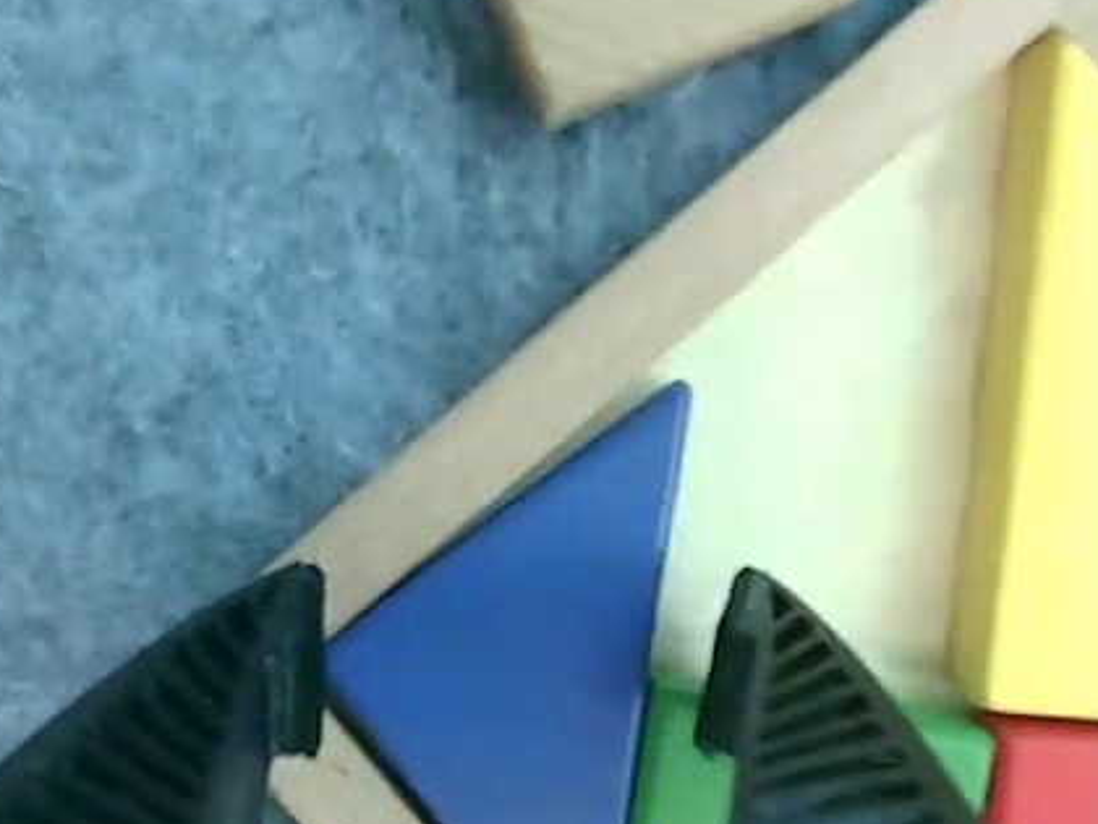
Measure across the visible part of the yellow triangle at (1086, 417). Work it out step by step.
Actual span ≈ 6.6 cm
Edges: (1086, 56), (1086, 718)
Span in the image = 718 - 56 = 662 px
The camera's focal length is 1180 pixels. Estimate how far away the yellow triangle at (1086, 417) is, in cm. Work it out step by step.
Distance = focal length × actual span / span in the image = 1180 × 6.6 / 662 = 11.8 cm
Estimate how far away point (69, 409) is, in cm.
13.0
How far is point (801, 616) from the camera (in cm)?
10.6
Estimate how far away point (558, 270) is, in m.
0.129
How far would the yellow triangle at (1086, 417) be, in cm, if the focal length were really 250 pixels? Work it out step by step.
Distance = focal length × actual span / span in the image = 250 × 6.6 / 662 = 2.5 cm
